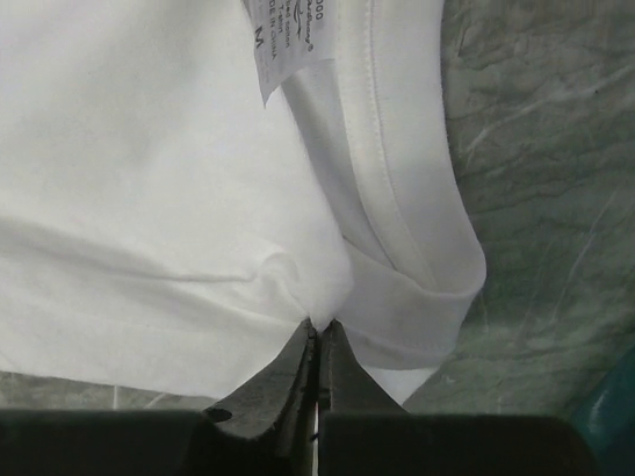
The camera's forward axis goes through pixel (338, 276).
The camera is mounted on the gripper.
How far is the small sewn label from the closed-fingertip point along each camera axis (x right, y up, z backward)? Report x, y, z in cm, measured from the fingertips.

(-0.5, 7.9, 3.8)

